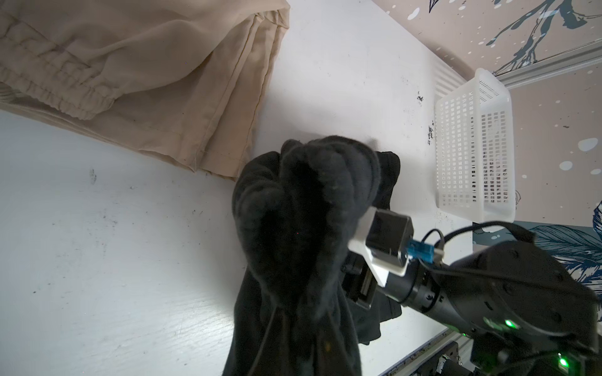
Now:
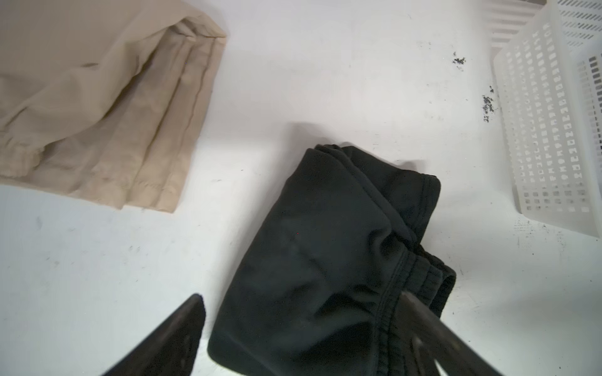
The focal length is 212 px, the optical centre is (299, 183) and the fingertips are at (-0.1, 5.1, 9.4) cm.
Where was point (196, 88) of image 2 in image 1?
[265, 69]
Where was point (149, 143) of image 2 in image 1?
[223, 109]
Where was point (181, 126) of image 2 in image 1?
[254, 102]
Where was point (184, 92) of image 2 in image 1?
[252, 69]
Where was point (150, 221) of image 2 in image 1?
[214, 187]
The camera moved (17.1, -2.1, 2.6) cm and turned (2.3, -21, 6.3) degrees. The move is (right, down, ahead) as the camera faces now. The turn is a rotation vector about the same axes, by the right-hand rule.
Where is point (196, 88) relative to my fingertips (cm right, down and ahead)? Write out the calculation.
Match in image 1: (265, 69)
Lens distortion: small
Without the rotation = (265, 69) rotated by (-2.3, 21, -6.3) degrees = (332, 80)
Shift in x = 332 − 196 = 136 px
Pixels from centre = 332 − 299 = 33 px
Depth = (focal length × move right − pixels from centre × move ahead) ÷ shift = (212 × 17.1 − 33 × 2.6) ÷ 136 = (3625.2 − 85.8) ÷ 136 = 3539.4 ÷ 136 = 26.0 cm
Right of the camera ≈ -12.7 cm
Down from the camera ≈ -10.8 cm
From the fingertips = (right, down, depth) − fingertips = (-12.7, -10.8, 26.0) − (-0.1, 5.1, 9.4) = (-12.6, -15.9, 16.6) cm
Would closing now pinch that exact spot? no
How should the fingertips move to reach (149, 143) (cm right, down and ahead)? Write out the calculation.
Match in image 1: (223, 109)
Lens distortion: small
Without the rotation = (223, 109) rotated by (-2.3, 21, -6.3) degrees = (297, 127)
Shift in x = 297 − 149 = 148 px
Pixels from centre = 297 − 299 = -2 px
Depth = (focal length × move right − pixels from centre × move ahead) ÷ shift = (212 × 17.1 − (-2) × 2.6) ÷ 148 = (3625.2 − (-5.2)) ÷ 148 = 3630.4 ÷ 148 = 24.5 cm
Right of the camera ≈ -17.4 cm
Down from the camera ≈ -4.4 cm
From the fingertips = (right, down, depth) − fingertips = (-17.4, -4.4, 24.5) − (-0.1, 5.1, 9.4) = (-17.3, -9.5, 15.1) cm
Would closing now pinch that exact spot? no
